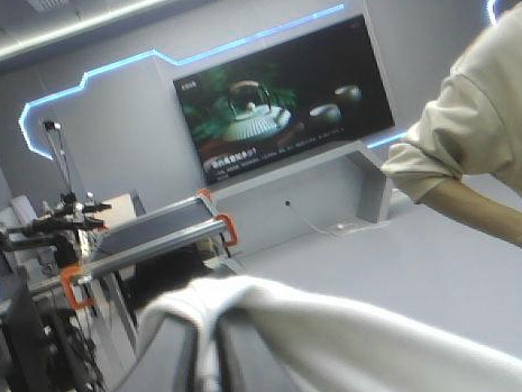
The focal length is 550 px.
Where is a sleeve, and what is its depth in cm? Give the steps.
Position in the image: (460, 137)
Edge pixels: (419, 121), (482, 173)
Span in the image = √((482 − 419)² + (173 − 121)²) = 82 px
Real span ≈ 13.3 cm
Distance from the camera = focal length × real span / span in the image = 550 × 13.3 / 82 = 89.2 cm
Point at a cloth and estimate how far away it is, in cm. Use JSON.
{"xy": [497, 118], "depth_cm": 86.7}
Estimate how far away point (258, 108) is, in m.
5.139
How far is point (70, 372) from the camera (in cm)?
202.0
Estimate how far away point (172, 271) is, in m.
2.408
